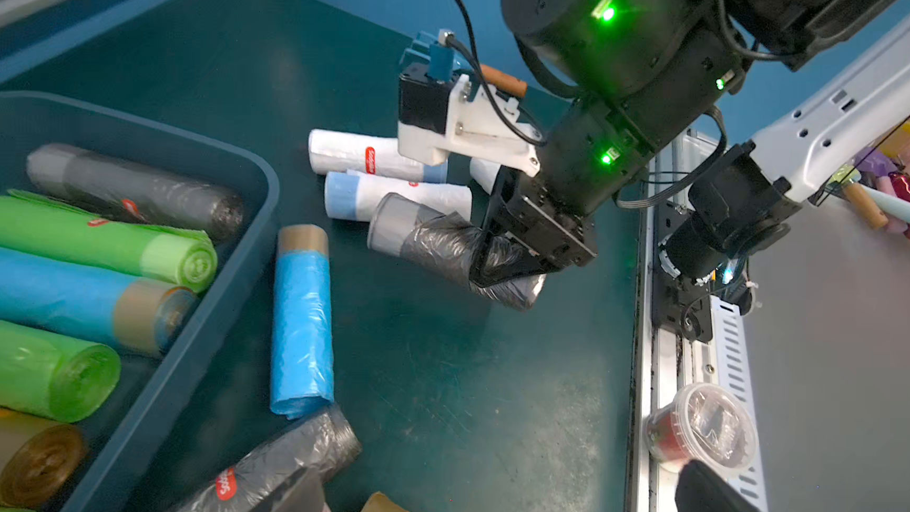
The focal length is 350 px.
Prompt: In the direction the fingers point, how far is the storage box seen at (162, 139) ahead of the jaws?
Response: 0.241 m

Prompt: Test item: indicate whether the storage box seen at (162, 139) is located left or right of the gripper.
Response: left

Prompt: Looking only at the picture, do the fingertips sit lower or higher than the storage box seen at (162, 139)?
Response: lower

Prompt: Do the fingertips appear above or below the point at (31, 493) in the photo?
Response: above

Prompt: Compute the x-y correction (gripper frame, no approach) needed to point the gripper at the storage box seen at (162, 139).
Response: 0.272 m to the left, 0.049 m up

